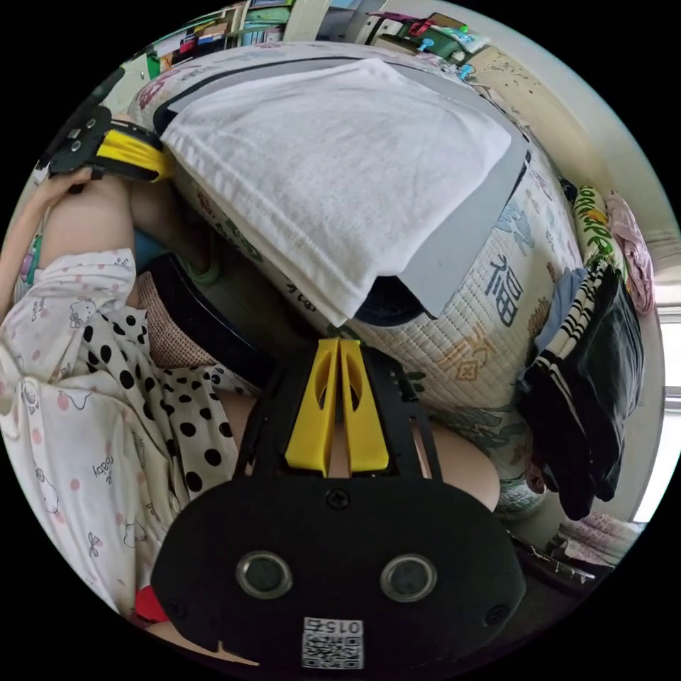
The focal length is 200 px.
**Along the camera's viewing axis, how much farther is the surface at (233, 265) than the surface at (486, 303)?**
Approx. 732 millimetres

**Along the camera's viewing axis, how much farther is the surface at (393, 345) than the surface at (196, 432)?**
Approx. 157 millimetres

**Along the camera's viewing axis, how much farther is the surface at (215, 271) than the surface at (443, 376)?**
Approx. 634 millimetres

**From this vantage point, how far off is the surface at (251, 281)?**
Approx. 1163 millimetres

